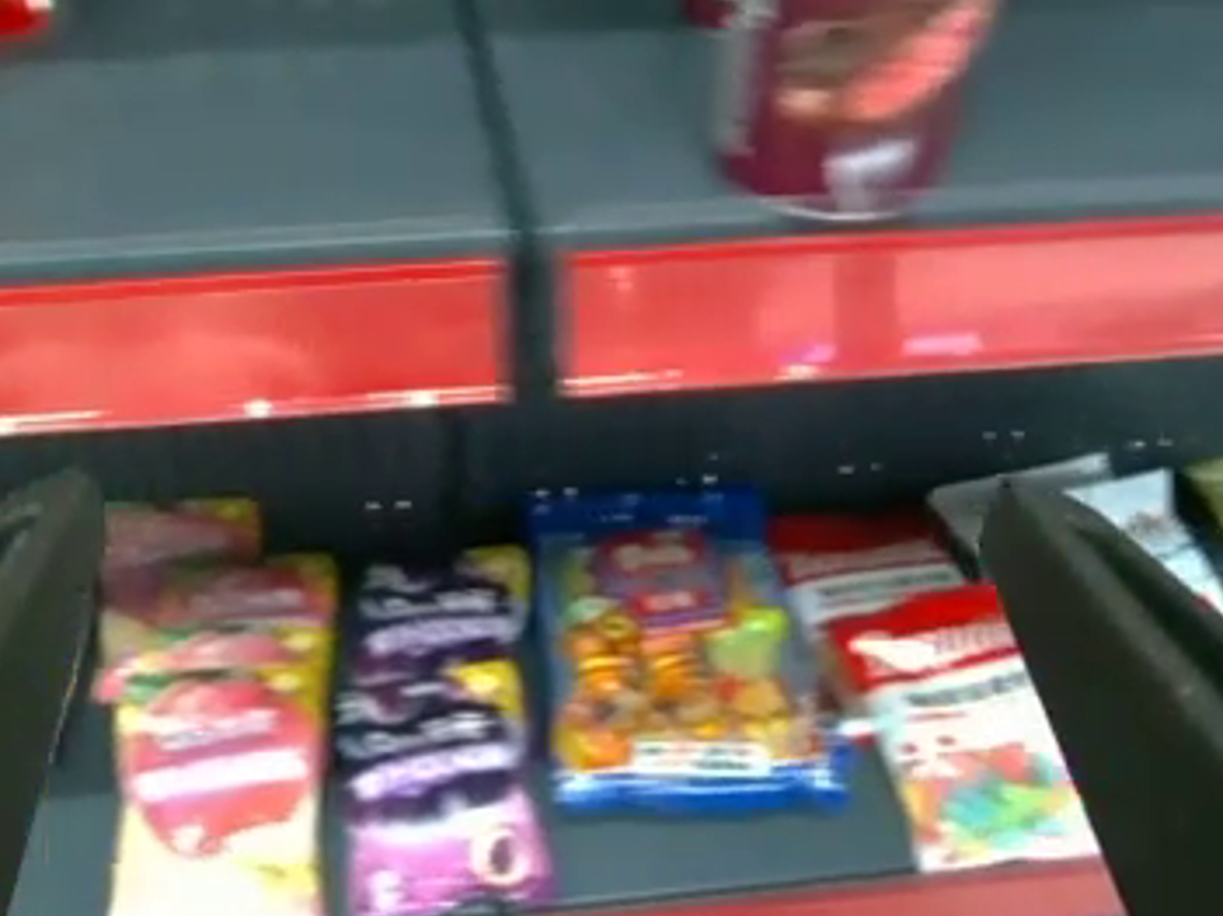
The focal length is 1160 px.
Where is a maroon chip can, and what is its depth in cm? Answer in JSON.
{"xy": [865, 5], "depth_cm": 27.7}
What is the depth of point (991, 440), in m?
0.80
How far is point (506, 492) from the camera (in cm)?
77.5
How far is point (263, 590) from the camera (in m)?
0.75
